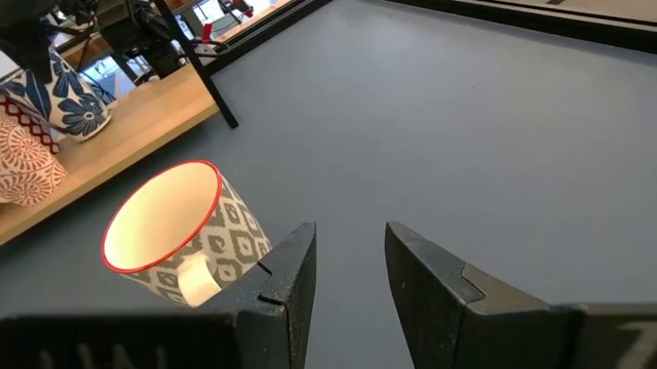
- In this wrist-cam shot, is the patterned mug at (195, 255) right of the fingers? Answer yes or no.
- no
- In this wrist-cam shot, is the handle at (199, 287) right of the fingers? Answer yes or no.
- no
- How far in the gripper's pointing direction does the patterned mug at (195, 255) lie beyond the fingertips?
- 2.4 inches
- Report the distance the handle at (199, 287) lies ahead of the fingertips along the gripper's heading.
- 2.0 inches
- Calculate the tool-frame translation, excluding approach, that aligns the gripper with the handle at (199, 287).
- left by 3.1 inches; down by 2.2 inches
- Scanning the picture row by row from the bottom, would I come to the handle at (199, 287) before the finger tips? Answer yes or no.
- yes
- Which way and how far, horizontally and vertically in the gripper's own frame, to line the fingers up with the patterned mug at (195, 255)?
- left by 3.3 inches; down by 1.7 inches
